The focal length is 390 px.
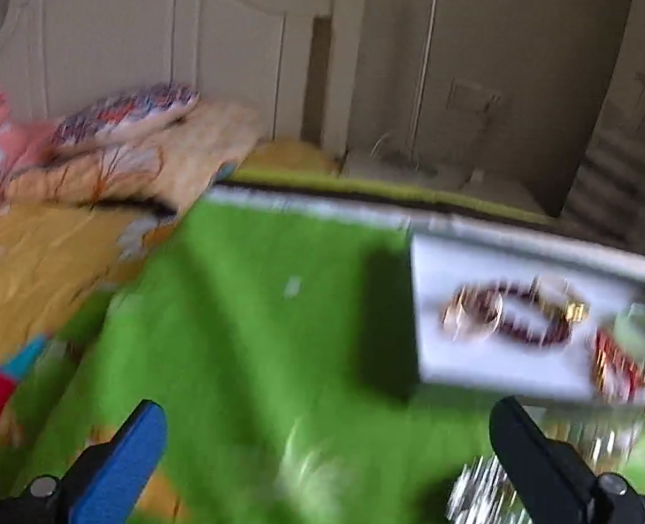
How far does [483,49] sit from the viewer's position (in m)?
0.886

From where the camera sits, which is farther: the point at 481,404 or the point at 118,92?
the point at 118,92

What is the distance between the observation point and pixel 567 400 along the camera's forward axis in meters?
0.184

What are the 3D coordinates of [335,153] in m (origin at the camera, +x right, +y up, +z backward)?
(0.035, 0.305, -1.074)

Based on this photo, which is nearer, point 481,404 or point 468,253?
point 481,404

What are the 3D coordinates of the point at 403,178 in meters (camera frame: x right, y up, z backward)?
(0.193, 0.202, -0.915)

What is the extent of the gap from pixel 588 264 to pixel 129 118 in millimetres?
848

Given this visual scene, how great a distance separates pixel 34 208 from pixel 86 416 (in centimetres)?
77.2

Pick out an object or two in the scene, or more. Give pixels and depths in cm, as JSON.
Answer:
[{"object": "white headboard", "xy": [152, 15], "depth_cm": 90.5}]

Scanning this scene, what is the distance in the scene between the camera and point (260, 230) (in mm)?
358

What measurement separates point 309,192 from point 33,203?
2.331 feet

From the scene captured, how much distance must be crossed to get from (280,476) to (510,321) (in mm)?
191

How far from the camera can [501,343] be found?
0.257 meters

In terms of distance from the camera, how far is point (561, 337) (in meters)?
0.257

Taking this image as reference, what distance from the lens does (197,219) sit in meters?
0.357

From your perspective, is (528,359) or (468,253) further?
(468,253)

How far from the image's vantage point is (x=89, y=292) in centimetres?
48.0

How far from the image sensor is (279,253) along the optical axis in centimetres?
32.7
